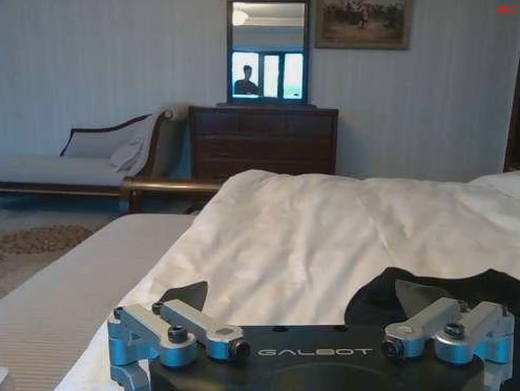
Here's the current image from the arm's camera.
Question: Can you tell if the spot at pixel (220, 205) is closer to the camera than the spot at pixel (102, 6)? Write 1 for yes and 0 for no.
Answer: 1

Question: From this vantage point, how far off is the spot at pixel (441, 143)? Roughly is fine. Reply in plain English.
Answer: The spot at pixel (441, 143) lies at roughly 355 cm from the camera.

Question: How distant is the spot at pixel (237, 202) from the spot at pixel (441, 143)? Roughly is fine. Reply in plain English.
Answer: Taking depth into account, the spot at pixel (441, 143) and the spot at pixel (237, 202) are 285 cm apart.

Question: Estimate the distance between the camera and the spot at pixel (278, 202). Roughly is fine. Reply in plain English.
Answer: The spot at pixel (278, 202) appears at a camera distance of 131 cm.

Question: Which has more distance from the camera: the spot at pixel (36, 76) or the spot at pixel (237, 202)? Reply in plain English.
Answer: For the spot at pixel (237, 202) versus the spot at pixel (36, 76), the deeper object is the spot at pixel (36, 76).

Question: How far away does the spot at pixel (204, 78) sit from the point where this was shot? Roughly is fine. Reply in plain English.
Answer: Along the camera's viewing axis, the spot at pixel (204, 78) is 359 cm out.

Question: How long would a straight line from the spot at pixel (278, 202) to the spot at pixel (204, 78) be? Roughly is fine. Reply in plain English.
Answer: The straight-line distance between the spot at pixel (278, 202) and the spot at pixel (204, 78) is 256 cm.

